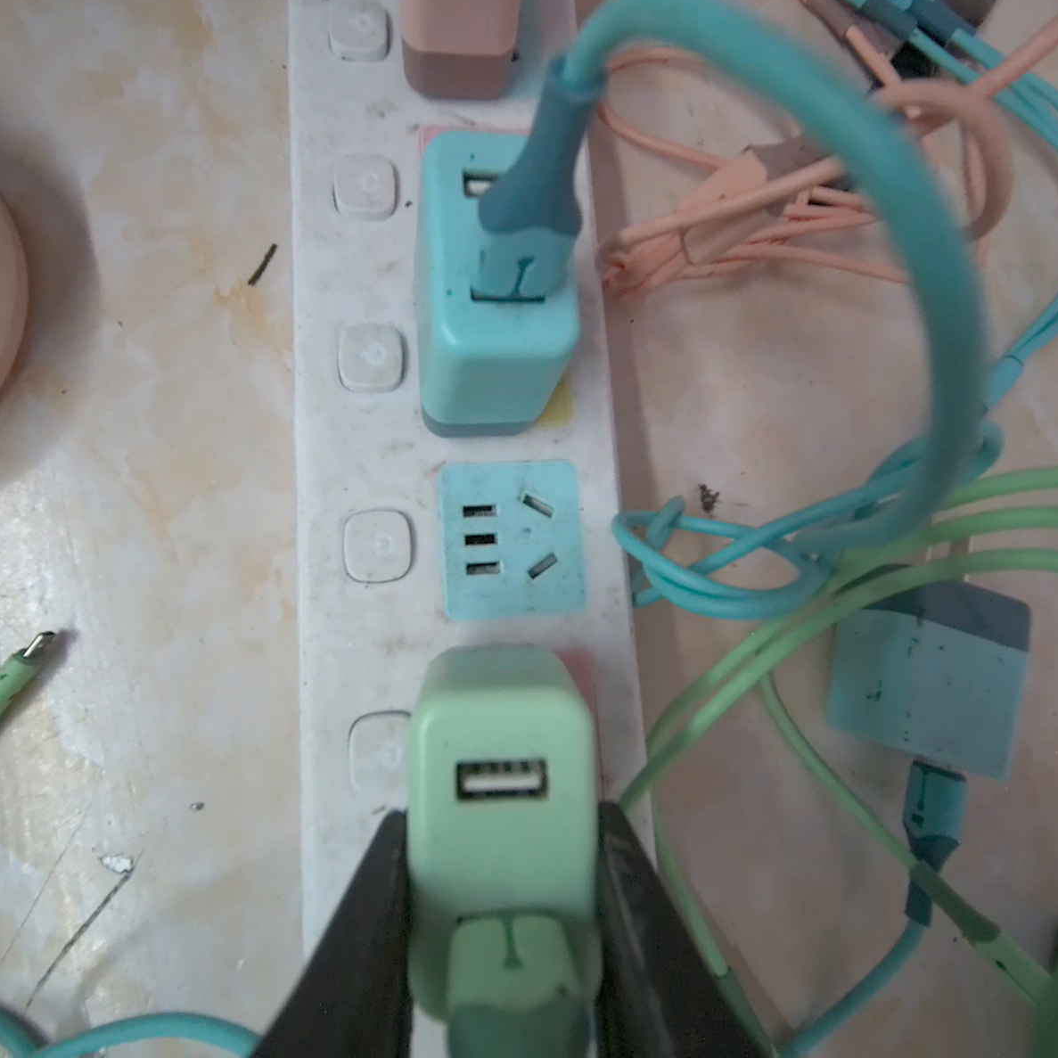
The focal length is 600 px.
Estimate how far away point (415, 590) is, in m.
0.136
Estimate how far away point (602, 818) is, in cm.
8.8
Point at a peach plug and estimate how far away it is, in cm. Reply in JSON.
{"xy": [459, 45], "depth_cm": 14.0}
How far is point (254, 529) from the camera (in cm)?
16.2
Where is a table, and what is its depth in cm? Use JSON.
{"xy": [135, 452], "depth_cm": 16.1}
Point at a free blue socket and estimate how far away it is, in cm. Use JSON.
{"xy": [510, 539], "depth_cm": 14.1}
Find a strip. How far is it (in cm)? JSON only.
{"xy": [321, 404], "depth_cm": 14.0}
